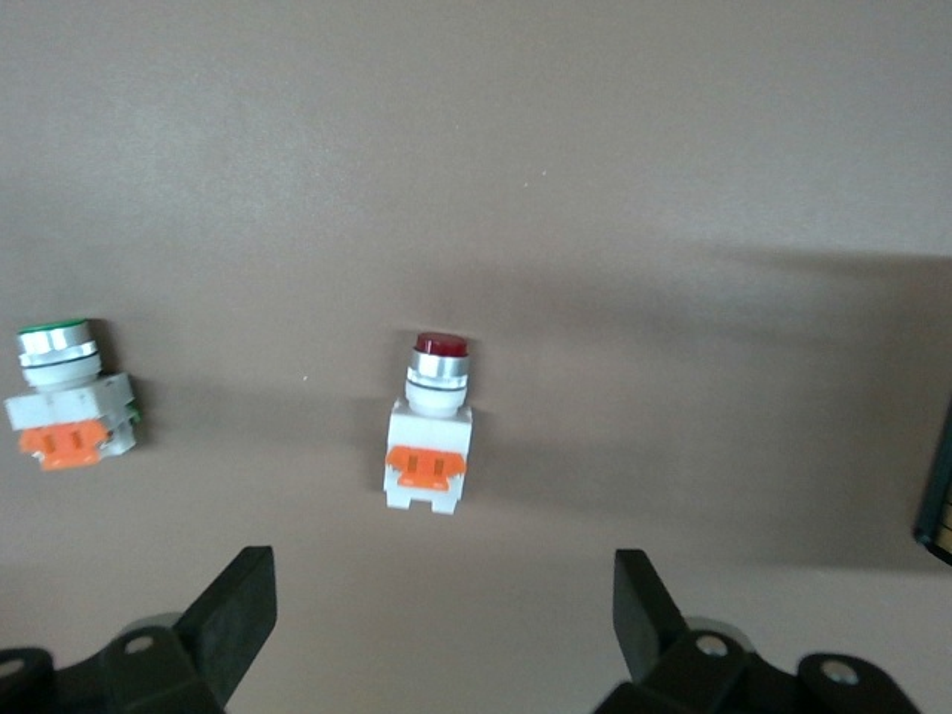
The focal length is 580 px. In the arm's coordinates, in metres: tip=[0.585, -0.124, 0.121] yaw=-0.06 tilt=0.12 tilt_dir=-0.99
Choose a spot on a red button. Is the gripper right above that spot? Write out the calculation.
Red button: pixel (433, 435)
Spot straight below the gripper: (442, 460)
Error right in the picture ~ -0.003 m
Error up in the picture ~ 0.012 m
Picture right, in the arm's axes = (cos(yaw), sin(yaw)) = (cos(-0.06), sin(-0.06)) = (0.998, -0.060)
Picture up, in the arm's axes = (-sin(yaw), cos(yaw)) = (0.060, 0.998)
Move = error right * picture right + error up * picture up = -0.003 * (0.998, -0.060) + 0.012 * (0.060, 0.998) = (-0.002, 0.012) m
Goal = tip + move = (0.585, -0.124) + (-0.002, 0.012) = (0.583, -0.112) m
Distance to move = sqrt((-0.002)**2 + 0.012**2) = 0.012 m
Lined up (within 0.02 m)? 0.012 < 0.02, so yes
